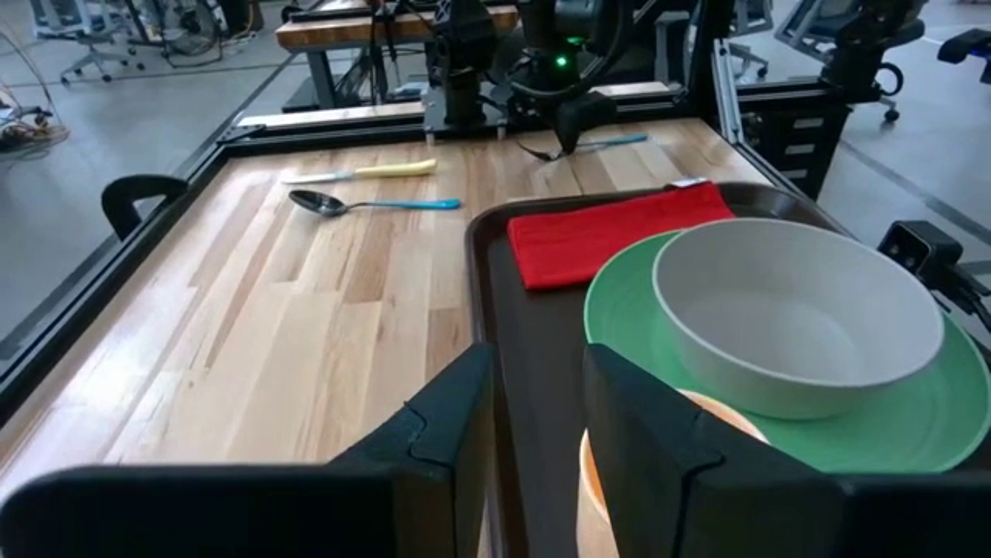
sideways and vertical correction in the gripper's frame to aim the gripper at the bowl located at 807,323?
right: 22.8cm; down: 10.5cm
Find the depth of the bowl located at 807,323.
approx. 38.5cm
